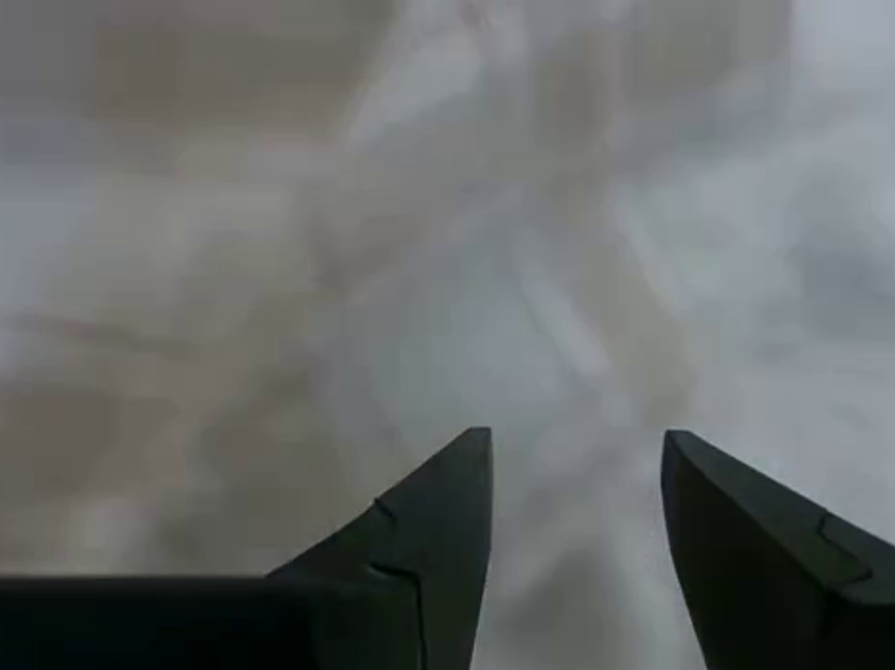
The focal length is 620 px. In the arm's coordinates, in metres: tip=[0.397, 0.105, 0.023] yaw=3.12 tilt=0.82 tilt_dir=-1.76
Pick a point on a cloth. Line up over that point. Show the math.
Cloth: pixel (294, 227)
Going straight down, the gripper lands at: (543, 491)
Error right in the image ≈ -0.063 m
Error up in the image ≈ 0.061 m
Image right, in the arm's axes = (cos(yaw), sin(yaw)) = (cos(3.12), sin(3.12)) = (-1.000, 0.022)
Image up, in the arm's axes = (-sin(yaw), cos(yaw)) = (-0.022, -1.000)
Move = error right × image right + error up × image up = -0.063 × (-1.000, 0.022) + 0.061 × (-0.022, -1.000) = (0.062, -0.062) m
Target = tip + move = (0.397, 0.105) + (0.062, -0.062) = (0.459, 0.043) m
Length of the move = √(0.062² + (-0.062)²) = 0.088 m
Lined up before the move (within 0.02 m)? 0.088 ≥ 0.02, so no
